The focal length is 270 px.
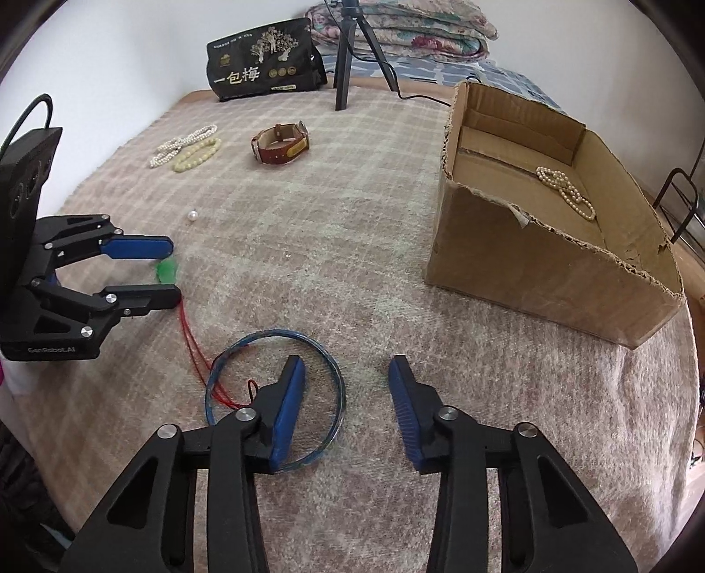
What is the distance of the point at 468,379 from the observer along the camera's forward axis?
11.5 cm

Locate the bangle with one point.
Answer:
(338, 375)

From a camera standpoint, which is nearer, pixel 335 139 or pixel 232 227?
pixel 232 227

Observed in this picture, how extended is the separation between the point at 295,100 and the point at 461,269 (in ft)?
1.301

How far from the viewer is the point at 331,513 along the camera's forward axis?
0.086m

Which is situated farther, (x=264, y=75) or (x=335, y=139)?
(x=264, y=75)

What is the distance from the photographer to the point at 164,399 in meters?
0.115

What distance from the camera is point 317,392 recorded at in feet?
0.383

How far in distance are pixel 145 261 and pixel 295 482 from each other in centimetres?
19.2

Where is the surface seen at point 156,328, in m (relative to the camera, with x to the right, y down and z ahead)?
(-0.119, 0.022, 0.139)

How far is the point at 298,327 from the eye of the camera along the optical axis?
135 mm

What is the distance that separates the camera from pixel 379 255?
15.6 centimetres

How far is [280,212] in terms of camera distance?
18.4cm

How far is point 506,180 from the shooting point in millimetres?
193

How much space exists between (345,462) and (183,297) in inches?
5.26

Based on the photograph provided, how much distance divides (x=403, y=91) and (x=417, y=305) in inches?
16.21

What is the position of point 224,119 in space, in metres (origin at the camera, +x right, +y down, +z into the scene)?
(-0.191, -0.272, 0.332)

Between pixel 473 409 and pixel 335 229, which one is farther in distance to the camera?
pixel 335 229
